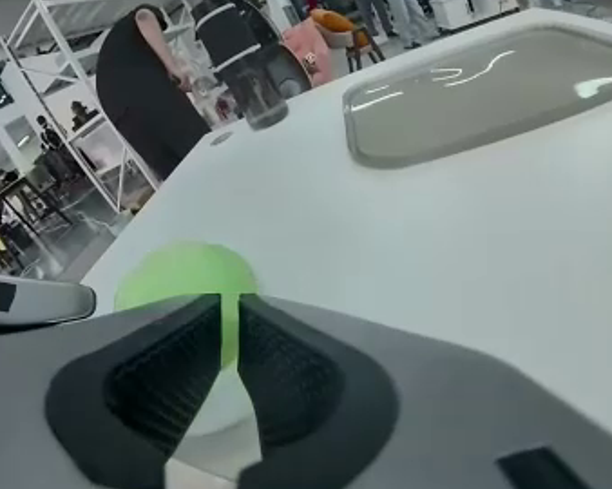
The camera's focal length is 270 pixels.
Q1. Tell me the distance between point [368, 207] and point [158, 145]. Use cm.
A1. ~105.9cm

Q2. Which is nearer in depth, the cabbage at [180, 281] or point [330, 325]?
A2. Pretty sure it's point [330, 325].

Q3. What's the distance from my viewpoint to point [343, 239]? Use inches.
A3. It's about 8.5in away.

